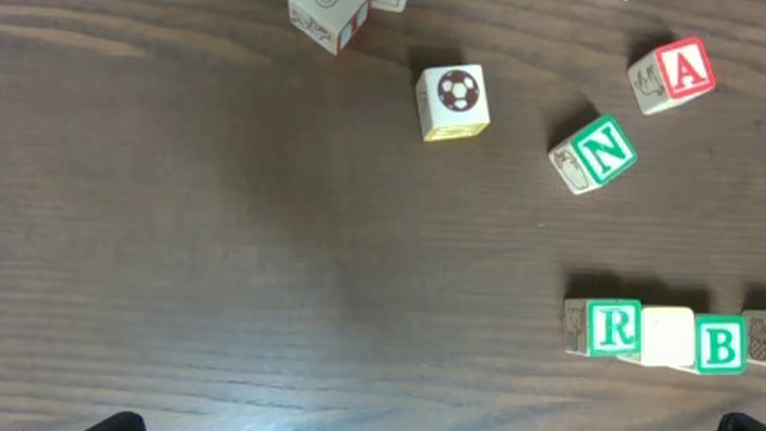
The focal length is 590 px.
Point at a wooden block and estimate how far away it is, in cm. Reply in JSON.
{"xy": [591, 158], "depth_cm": 30.4}
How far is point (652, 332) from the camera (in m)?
0.30
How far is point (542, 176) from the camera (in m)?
0.33
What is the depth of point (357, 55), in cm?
31.9
